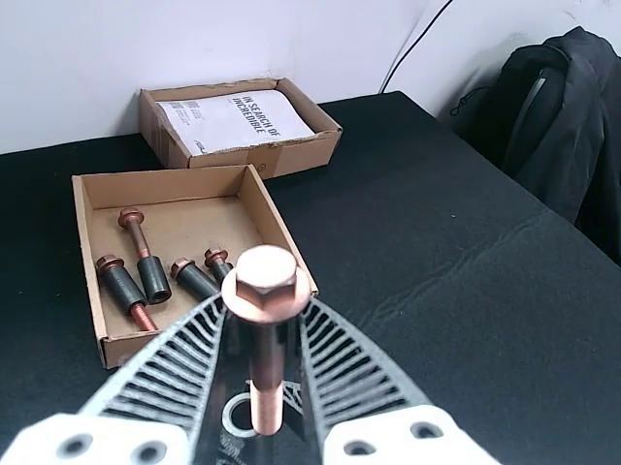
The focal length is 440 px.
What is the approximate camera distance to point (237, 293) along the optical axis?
110 mm

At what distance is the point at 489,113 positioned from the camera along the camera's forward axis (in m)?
0.79

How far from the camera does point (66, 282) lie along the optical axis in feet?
1.08

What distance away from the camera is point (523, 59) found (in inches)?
28.62

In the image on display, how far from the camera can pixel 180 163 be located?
400mm

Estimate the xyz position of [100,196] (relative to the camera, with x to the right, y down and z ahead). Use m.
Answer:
(-0.170, -0.025, 0.373)

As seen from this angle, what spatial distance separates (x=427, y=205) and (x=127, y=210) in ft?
1.09

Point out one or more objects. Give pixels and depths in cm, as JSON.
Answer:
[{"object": "dark bag", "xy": [568, 127], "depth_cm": 67.0}, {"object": "copper bolt", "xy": [264, 292], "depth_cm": 10.5}]

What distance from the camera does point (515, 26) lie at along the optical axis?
2.488ft

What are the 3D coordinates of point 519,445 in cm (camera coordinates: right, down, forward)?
(16.9, 17.0, 34.3)

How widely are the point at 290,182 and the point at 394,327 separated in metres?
0.19

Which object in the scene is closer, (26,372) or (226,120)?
(26,372)

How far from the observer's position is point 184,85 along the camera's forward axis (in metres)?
0.47

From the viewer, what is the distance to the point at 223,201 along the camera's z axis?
0.42m

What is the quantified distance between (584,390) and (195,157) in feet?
1.34

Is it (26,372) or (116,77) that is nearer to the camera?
(26,372)

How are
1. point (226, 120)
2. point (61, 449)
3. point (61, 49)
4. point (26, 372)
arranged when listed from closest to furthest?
point (61, 449) < point (26, 372) < point (61, 49) < point (226, 120)

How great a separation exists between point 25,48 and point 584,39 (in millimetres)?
794
